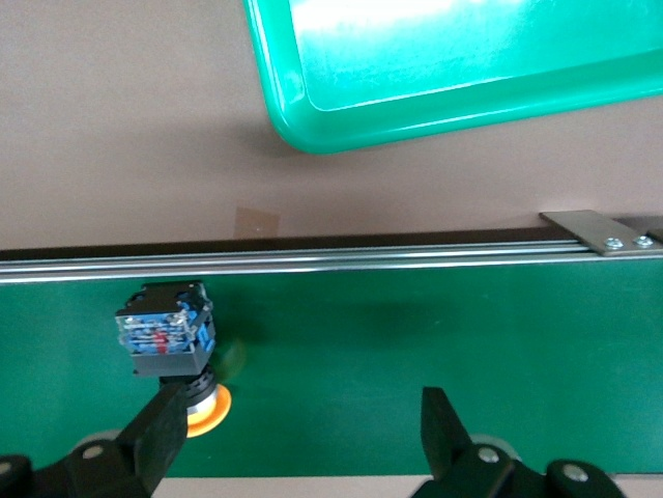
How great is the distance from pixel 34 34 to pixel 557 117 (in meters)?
0.310

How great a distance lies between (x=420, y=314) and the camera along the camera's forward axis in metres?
0.213

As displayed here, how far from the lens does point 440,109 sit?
0.223 m

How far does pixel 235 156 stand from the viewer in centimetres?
25.4

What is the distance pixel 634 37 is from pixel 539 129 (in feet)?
0.209

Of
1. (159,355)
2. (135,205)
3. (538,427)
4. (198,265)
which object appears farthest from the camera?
(135,205)

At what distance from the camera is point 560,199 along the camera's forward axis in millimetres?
257

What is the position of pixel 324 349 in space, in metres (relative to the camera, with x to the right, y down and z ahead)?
(-0.005, 0.055, 0.224)

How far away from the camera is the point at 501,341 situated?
0.218m

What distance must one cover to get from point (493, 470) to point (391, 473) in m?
0.182

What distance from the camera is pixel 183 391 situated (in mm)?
147

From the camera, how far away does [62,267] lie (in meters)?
0.226

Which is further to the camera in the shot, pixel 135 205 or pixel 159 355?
pixel 135 205

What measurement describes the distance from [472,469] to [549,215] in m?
0.202

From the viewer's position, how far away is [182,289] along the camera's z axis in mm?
205

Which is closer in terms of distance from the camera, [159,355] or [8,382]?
[159,355]

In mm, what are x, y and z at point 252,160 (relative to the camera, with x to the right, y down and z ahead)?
(-52, -57, 254)

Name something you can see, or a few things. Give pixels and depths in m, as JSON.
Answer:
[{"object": "yellow button", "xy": [171, 348], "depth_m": 0.193}]
